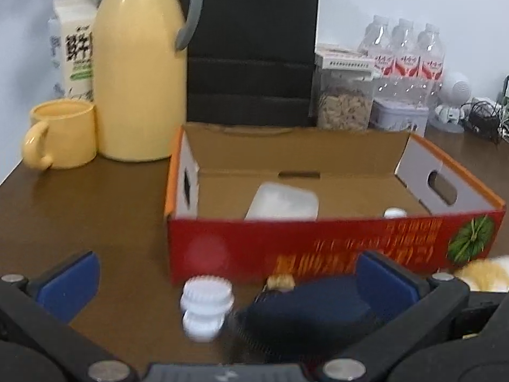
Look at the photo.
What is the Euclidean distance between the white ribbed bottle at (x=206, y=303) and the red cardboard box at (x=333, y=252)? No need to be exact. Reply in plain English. About 5 inches.
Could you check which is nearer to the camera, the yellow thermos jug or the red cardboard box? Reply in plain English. The red cardboard box, it seems.
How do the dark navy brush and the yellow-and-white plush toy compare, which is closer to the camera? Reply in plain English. Should be the dark navy brush.
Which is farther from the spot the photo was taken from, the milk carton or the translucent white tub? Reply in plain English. The milk carton sits farther back.
